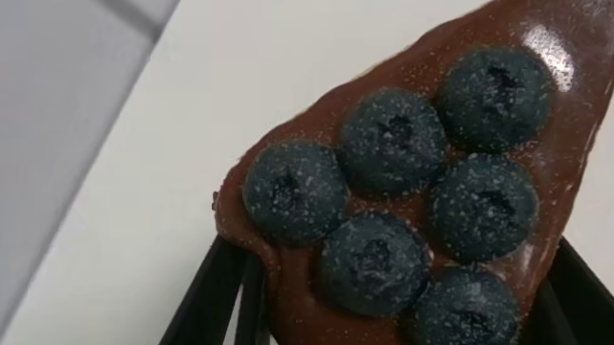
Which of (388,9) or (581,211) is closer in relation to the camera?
(581,211)

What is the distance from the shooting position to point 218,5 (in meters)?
0.293

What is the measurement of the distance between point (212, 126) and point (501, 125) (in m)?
0.208

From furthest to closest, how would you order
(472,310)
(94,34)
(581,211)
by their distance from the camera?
(94,34) > (581,211) > (472,310)

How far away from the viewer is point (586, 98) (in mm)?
91

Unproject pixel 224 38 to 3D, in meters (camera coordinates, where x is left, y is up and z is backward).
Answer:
(0.037, 0.061, -0.289)

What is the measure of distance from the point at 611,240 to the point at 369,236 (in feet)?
0.567

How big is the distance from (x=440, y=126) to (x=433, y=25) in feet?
0.586

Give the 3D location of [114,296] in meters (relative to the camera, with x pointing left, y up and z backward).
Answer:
(0.089, -0.057, -0.285)

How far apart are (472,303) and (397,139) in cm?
2.6

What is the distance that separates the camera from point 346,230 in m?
0.092

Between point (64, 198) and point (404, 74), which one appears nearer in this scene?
point (404, 74)

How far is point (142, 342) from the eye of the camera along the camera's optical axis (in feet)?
0.909

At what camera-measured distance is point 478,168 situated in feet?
0.291

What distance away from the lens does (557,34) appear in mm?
92

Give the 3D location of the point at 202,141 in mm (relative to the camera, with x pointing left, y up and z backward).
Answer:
(47, 14, -284)

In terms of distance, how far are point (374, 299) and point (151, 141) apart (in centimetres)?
22.0

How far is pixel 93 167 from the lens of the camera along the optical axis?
29.9 centimetres

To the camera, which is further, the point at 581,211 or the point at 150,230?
the point at 150,230

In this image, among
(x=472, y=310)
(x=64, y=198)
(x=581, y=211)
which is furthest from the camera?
(x=64, y=198)

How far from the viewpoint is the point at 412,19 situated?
0.264 meters

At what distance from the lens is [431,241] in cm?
9.4
